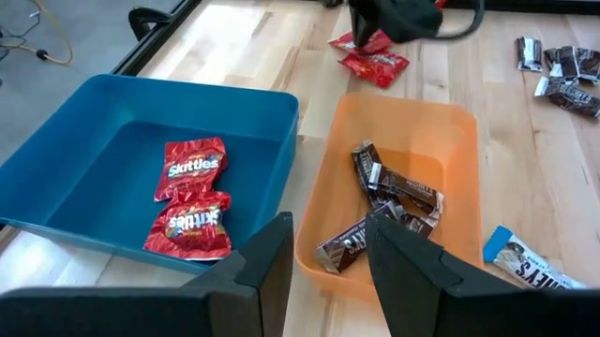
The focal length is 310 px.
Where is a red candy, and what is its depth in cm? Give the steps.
Position in the image: (194, 157)
Edges: (162, 171), (226, 164)
Span in the image = sqrt((226 - 162)**2 + (171 - 164)**2) = 64 px
True span ~ 7.1 cm
Depth = focal length * true span / span in the image = 310 * 7.1 / 64 = 34.4 cm
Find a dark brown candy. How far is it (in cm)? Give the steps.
Position in the image: (386, 182)
Edges: (371, 174), (441, 207)
Span in the image = sqrt((441 - 371)**2 + (207 - 174)**2) = 77 px
True span ~ 7.2 cm
Depth = focal length * true span / span in the image = 310 * 7.2 / 77 = 29.0 cm
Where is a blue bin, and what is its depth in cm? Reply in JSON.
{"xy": [80, 174], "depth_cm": 34.4}
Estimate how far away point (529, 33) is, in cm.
45.2
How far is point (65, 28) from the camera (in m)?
2.32
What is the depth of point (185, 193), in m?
0.31
